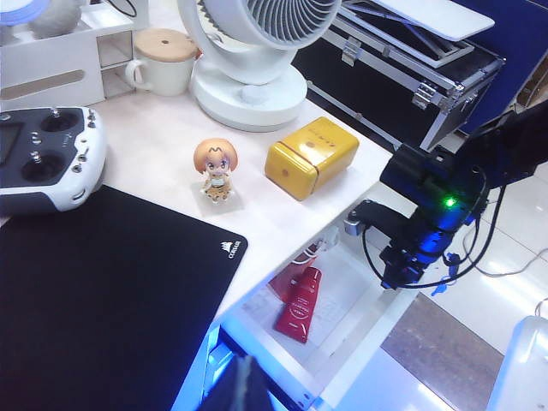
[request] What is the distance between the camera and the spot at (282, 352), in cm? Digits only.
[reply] 52.8
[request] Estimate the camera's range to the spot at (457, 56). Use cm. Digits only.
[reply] 174.6
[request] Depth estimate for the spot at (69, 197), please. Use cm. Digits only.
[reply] 45.0
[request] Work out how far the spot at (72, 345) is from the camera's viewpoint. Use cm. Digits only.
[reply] 38.1
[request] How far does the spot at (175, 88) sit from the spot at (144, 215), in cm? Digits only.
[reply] 28.6
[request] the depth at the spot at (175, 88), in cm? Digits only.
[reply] 68.8
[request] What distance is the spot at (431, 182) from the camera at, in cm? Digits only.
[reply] 45.9
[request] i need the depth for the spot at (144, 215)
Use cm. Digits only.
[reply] 50.6
